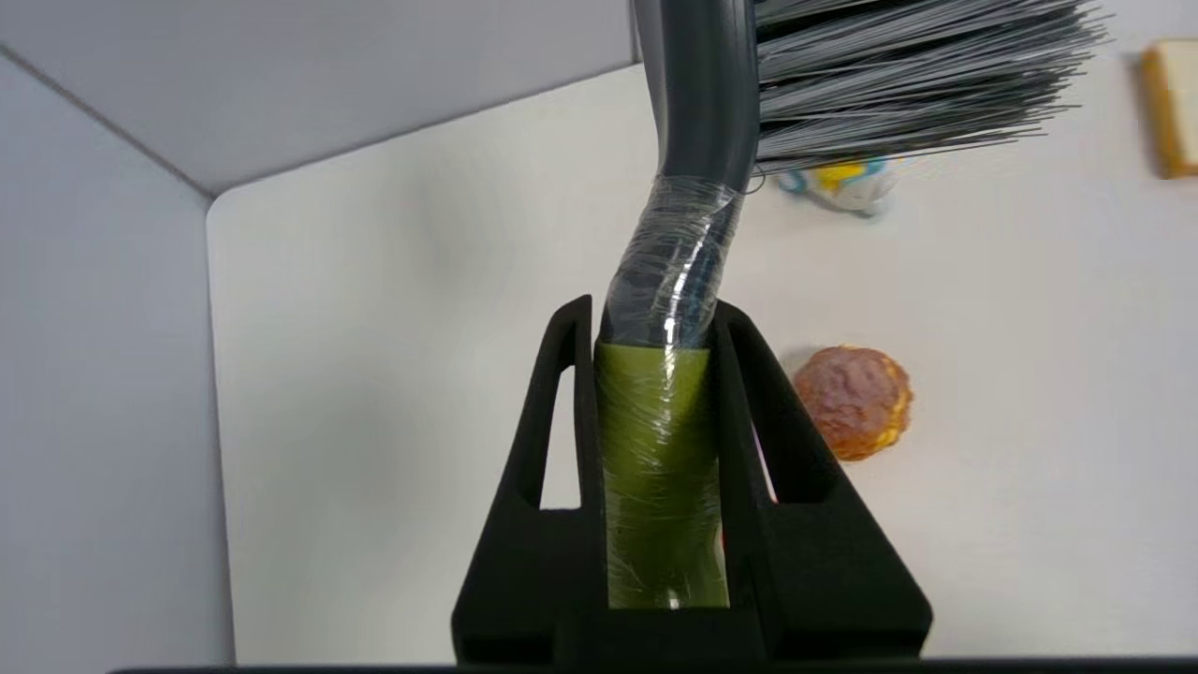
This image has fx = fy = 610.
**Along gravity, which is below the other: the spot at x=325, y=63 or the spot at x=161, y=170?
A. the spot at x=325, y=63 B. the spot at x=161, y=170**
B.

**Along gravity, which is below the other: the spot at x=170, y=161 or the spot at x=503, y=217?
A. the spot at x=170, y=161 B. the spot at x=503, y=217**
B.

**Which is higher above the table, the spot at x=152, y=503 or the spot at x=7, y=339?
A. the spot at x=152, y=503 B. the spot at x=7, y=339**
B.

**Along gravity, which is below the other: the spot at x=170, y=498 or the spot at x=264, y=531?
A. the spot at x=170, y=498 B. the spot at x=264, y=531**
B.

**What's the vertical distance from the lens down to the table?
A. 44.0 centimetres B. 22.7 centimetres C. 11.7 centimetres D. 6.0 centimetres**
A.

